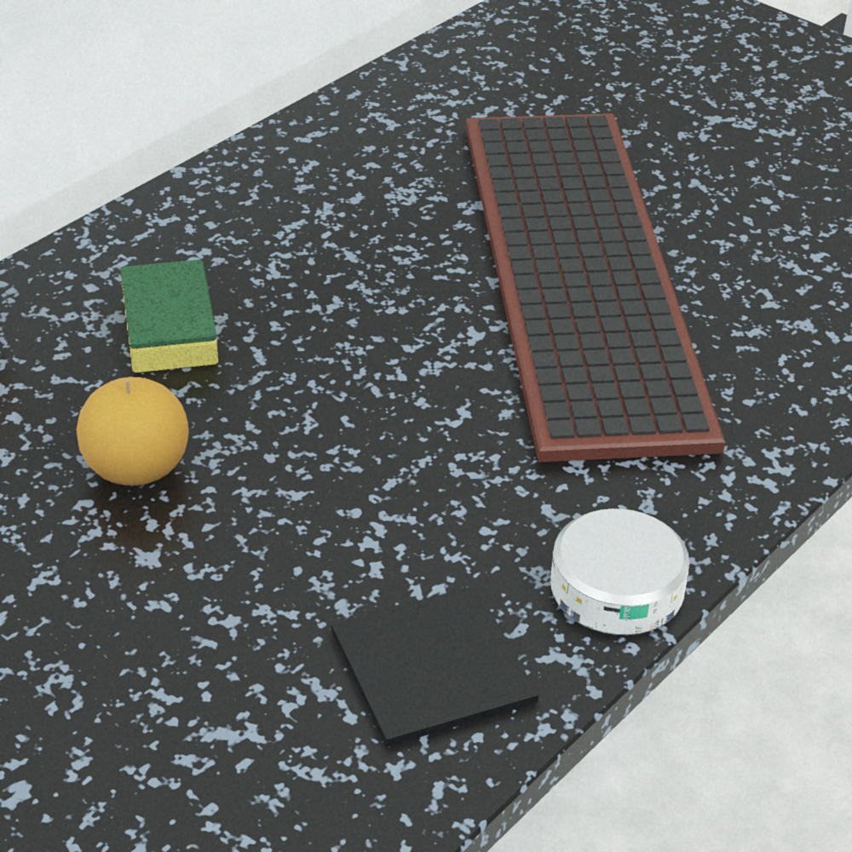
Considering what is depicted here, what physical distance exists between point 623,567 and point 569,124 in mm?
551

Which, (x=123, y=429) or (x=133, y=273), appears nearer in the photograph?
(x=123, y=429)

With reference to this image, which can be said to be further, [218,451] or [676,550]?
[218,451]

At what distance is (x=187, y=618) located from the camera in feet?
3.679

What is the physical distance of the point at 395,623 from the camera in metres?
1.113

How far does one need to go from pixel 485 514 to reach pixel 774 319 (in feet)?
1.035

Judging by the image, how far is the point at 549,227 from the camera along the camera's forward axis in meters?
1.431

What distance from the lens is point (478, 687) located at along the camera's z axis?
1.075m

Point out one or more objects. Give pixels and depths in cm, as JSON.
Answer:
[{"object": "sponge", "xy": [169, 316], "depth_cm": 130.7}]

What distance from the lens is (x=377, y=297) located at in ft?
4.521

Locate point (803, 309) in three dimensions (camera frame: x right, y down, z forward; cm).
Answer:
(29.0, -8.9, 138.0)

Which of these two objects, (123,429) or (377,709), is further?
(123,429)

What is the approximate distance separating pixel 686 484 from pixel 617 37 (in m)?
0.623

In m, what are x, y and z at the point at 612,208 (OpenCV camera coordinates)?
(0.150, -0.175, 1.449)

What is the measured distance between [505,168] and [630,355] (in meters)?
0.260

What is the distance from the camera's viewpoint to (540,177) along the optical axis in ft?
4.863

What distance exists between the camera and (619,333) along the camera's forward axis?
132.4 cm

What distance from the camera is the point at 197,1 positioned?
167.6 centimetres
